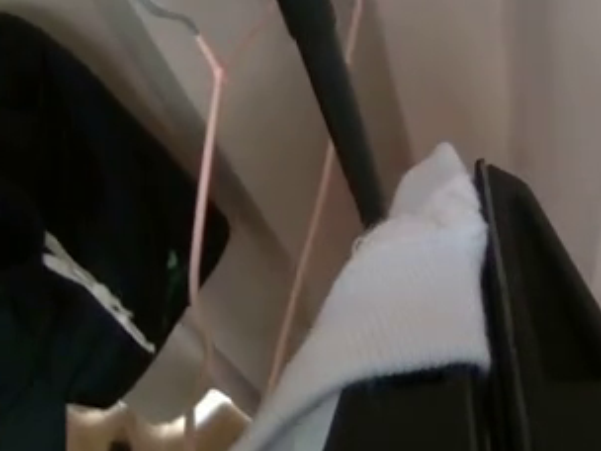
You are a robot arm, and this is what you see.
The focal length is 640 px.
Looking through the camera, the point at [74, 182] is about 25.7 in away.
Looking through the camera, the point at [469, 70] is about 27.0 in away.
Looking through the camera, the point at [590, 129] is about 28.1 in away.
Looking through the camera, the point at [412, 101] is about 26.8 in away.
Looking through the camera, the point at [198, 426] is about 58.3 in away.
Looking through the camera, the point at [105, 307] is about 26.3 in away.
